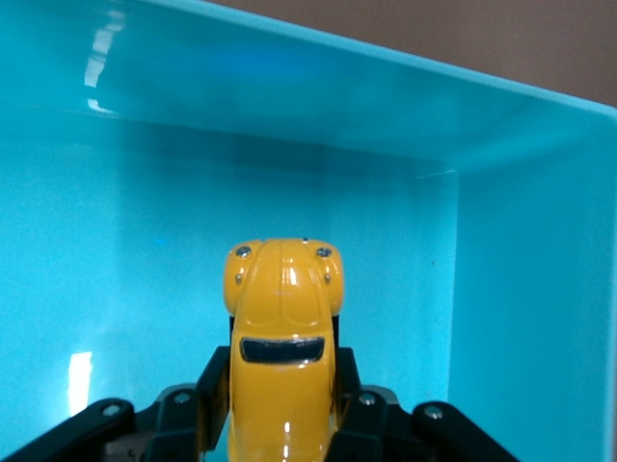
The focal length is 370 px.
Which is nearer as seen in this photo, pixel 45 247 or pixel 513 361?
pixel 45 247

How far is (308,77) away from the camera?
0.484ft

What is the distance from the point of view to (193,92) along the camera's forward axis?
0.164 m

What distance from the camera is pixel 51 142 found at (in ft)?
0.593

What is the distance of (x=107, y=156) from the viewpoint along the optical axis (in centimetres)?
18.9

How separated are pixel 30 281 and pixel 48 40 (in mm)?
112

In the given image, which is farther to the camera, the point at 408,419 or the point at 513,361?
the point at 513,361

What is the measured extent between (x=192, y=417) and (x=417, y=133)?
173mm

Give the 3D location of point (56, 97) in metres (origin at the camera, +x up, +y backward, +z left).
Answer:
(0.063, -0.172, 0.118)

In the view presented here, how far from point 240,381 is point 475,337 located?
0.581 feet

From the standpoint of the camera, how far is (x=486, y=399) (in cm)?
23.5

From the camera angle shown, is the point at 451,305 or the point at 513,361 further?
the point at 451,305

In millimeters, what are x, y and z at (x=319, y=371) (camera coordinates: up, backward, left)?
(-49, -130, -3)

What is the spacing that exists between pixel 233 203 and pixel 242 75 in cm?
8.1

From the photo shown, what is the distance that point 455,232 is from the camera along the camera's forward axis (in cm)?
26.5

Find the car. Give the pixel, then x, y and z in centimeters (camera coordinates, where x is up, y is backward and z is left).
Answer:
(281, 327), at (-3.4, -13.5, 1.0)

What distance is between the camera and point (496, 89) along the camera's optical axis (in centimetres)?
15.2

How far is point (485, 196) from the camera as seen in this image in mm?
245
